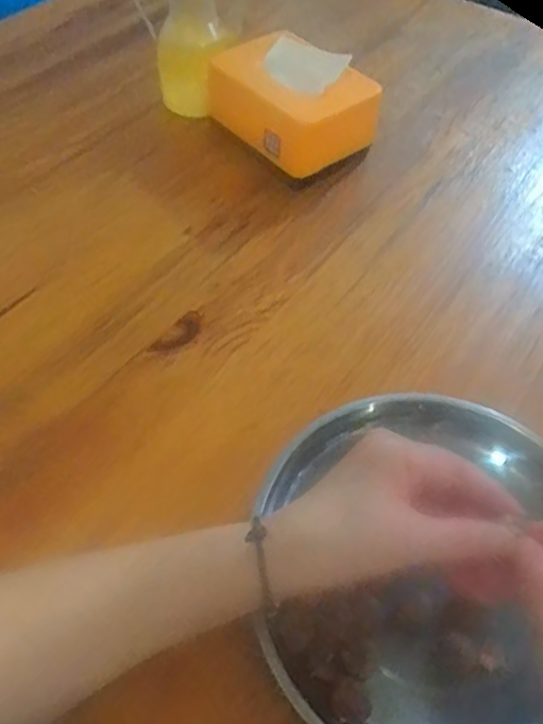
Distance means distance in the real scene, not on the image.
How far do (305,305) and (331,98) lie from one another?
0.708 feet

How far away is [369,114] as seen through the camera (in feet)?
1.967

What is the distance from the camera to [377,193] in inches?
25.05

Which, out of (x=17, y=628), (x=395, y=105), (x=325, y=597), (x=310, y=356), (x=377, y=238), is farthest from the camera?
(x=395, y=105)

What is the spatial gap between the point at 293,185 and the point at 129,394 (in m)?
0.298

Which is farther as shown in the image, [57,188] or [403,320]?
[57,188]

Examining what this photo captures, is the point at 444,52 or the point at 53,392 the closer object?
the point at 53,392

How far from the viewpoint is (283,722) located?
13.68 inches

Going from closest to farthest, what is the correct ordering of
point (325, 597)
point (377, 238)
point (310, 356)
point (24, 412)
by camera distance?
point (325, 597), point (24, 412), point (310, 356), point (377, 238)

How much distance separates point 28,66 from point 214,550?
69.4 centimetres

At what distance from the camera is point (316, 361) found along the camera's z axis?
0.496 metres

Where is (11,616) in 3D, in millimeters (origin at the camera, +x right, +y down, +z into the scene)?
(-130, 127, 302)

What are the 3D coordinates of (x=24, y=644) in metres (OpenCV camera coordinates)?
(-0.121, 0.139, 0.299)

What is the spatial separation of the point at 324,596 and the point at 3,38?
0.797m

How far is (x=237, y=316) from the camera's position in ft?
1.690

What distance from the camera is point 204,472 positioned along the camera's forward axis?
0.433 meters

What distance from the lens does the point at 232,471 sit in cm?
43.5

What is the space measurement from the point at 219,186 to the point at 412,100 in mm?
310

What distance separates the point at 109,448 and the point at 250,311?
0.167 m

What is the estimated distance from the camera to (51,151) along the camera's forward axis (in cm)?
62.6

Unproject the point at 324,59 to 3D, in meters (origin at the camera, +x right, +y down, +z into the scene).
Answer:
(0.055, -0.311, 0.611)

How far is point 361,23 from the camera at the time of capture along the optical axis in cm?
88.4

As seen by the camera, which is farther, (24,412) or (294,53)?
(294,53)
